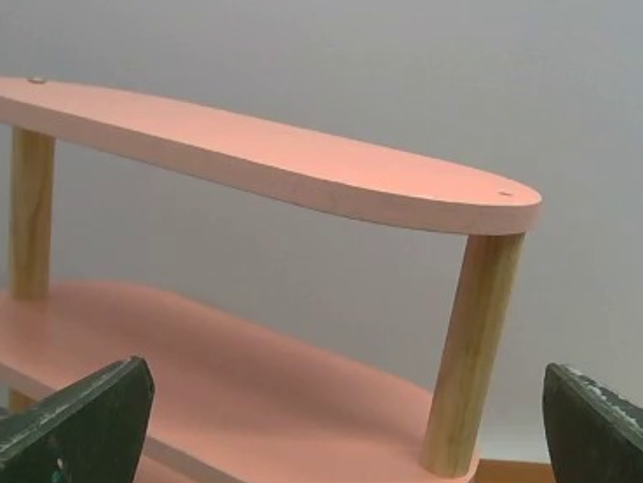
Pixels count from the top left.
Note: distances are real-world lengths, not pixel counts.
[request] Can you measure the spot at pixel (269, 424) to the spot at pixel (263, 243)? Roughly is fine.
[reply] 33 cm.
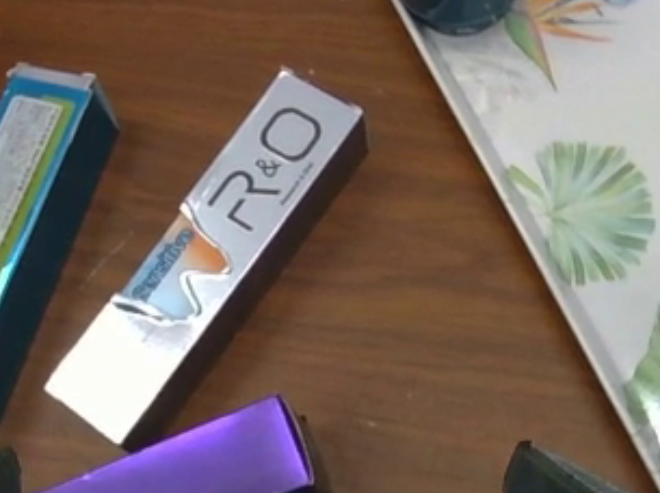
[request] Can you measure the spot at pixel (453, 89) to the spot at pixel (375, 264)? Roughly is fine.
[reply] 9 cm.
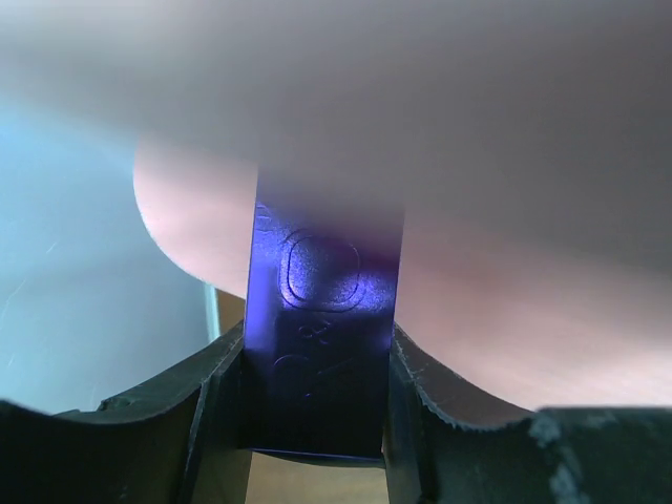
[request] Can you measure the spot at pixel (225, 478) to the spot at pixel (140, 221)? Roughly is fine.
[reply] 34 cm.
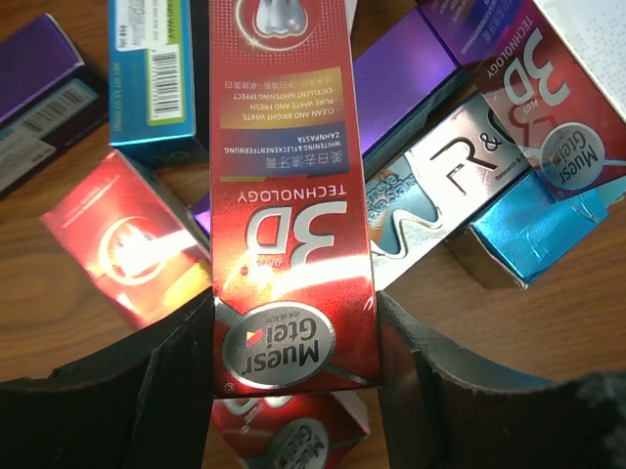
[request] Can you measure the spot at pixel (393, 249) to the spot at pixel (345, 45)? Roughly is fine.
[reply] 9 cm.
